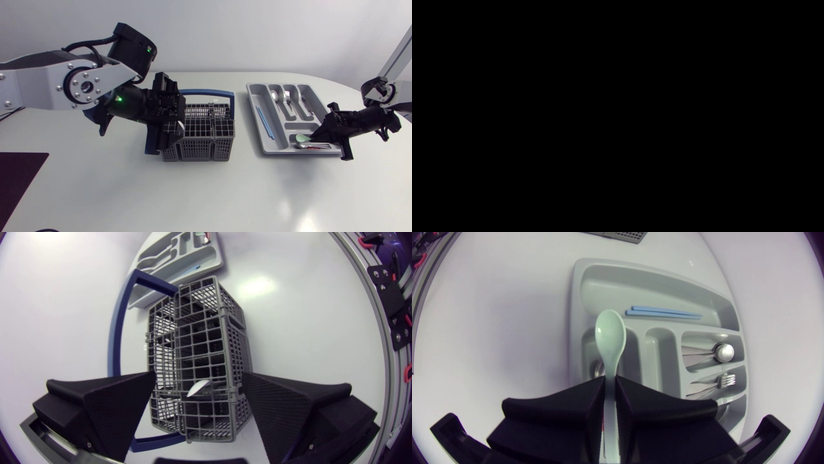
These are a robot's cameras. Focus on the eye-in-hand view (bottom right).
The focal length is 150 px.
- the metal spoon at x=723, y=351 depth estimate: 9.7 in
- measured depth of the organizer at x=577, y=309: 5.6 in
- camera depth of the spot at x=666, y=311: 8.8 in
- the spot at x=571, y=286 vs the spot at x=698, y=349 nearer: the spot at x=571, y=286
- 3D dist the metal spoon at x=723, y=351 to the organizer at x=577, y=309: 11.7 in
- the spot at x=628, y=365 distance from viewpoint: 6.3 in
